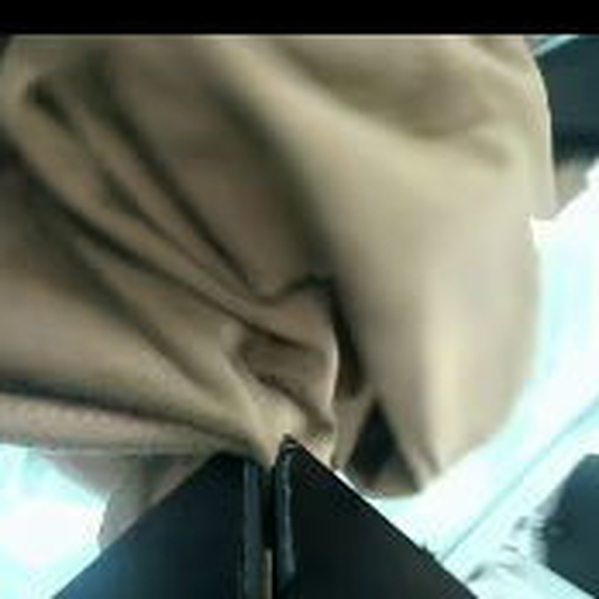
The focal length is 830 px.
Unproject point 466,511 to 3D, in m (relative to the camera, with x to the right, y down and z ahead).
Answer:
(0.096, 0.121, 0.471)

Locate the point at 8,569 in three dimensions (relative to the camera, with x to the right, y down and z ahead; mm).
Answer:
(-87, 81, 242)

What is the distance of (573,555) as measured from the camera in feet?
1.757

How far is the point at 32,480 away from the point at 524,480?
36.5 cm

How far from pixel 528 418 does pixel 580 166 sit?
0.165 m

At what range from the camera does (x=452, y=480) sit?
0.456 metres

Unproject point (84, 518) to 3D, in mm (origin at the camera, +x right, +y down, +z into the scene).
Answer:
(-70, 71, 263)

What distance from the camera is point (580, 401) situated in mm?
587

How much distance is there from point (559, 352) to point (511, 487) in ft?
0.317

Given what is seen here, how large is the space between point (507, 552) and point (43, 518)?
0.350 m

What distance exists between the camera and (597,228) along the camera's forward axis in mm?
574

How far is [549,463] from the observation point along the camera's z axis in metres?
0.553

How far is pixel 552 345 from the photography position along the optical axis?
0.540 meters

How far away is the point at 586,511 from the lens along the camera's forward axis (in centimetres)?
54.7

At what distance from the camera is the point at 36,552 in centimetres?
24.9

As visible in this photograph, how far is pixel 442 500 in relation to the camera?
0.449 m
